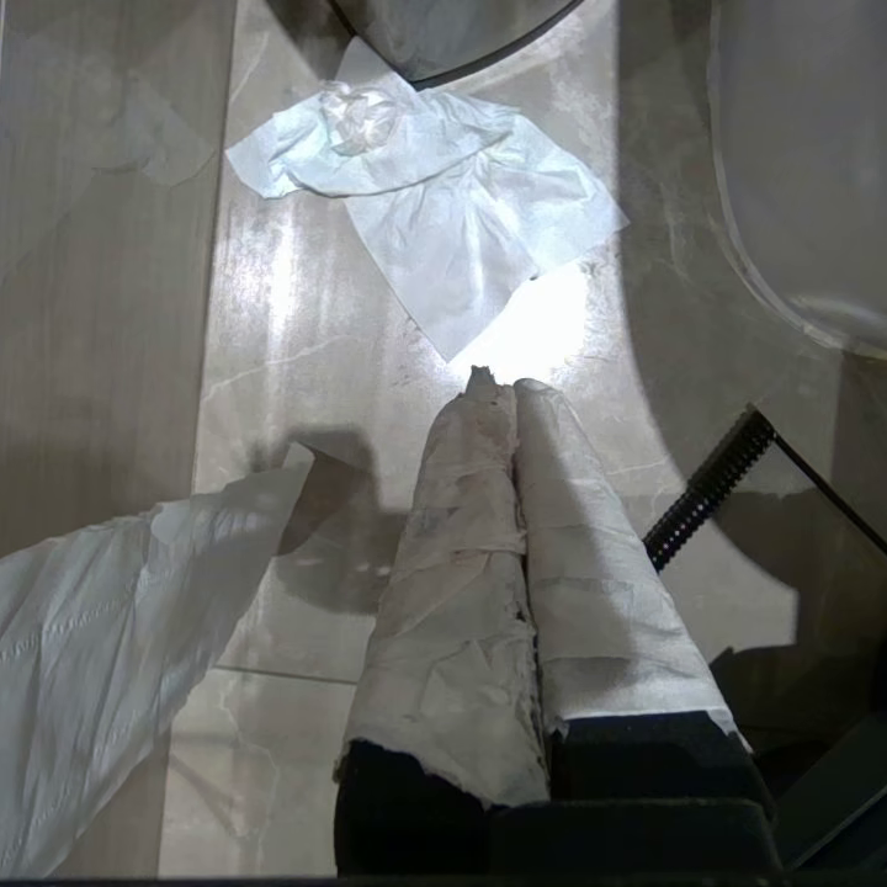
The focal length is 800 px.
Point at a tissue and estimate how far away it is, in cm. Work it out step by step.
Location: (437, 210)
Endpoints: (320, 92), (533, 277)
Apparent size = √((533 - 320)² + (277 - 92)²) = 282 px
Physical size ≈ 19.9 cm
Depth = focal length · physical size / apparent size = 800 · 19.9 / 282 = 56.5 cm
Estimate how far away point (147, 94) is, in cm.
43.5
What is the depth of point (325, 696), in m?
0.605
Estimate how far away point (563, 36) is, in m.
0.566
